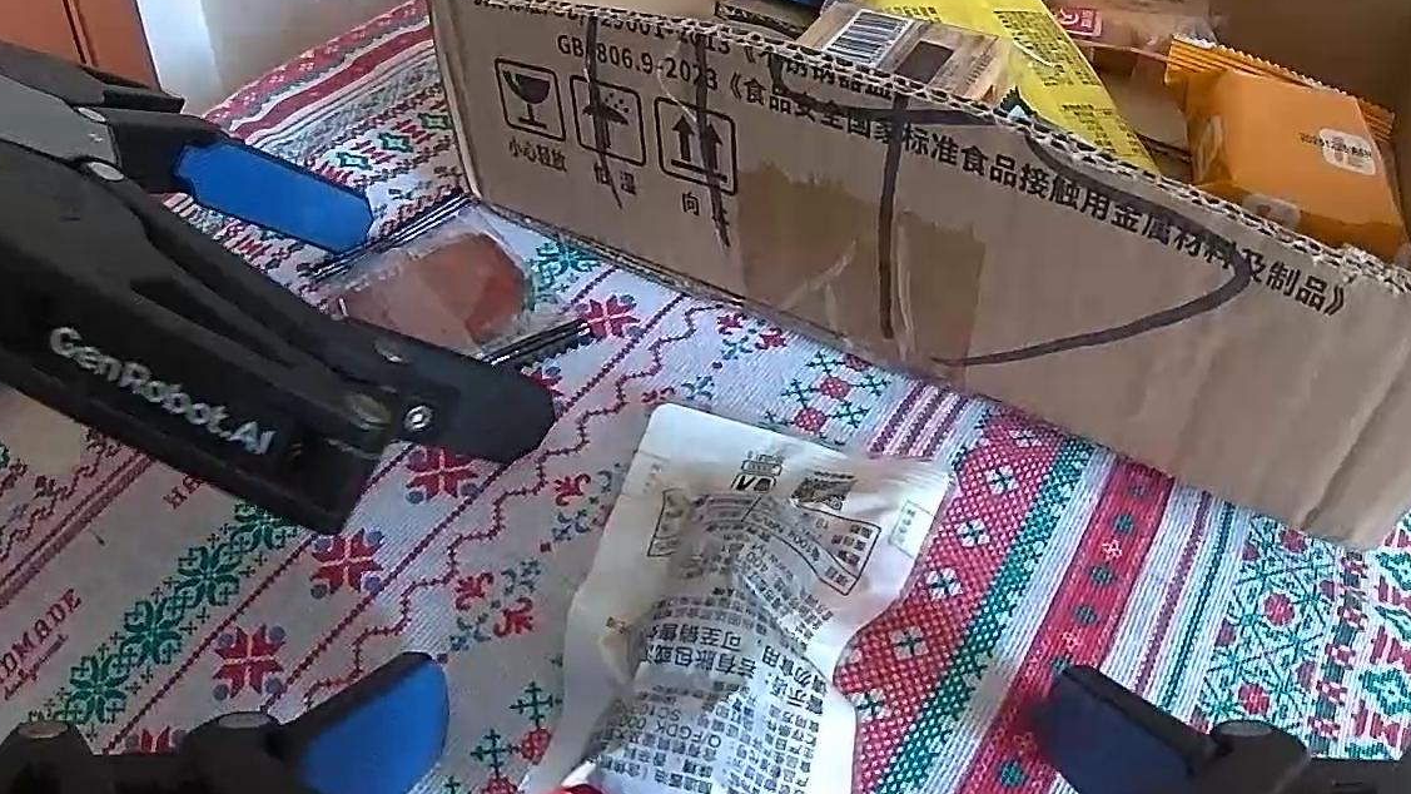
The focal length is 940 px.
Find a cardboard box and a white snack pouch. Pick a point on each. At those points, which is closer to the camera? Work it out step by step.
Cardboard box: pixel (1032, 294), depth ≈ 16.3 cm
White snack pouch: pixel (743, 631), depth ≈ 13.3 cm
Compare the depths: 13.3 < 16.3
Closer to the camera: white snack pouch
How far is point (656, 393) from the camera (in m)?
0.191
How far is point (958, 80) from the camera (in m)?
0.205
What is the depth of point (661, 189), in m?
0.198
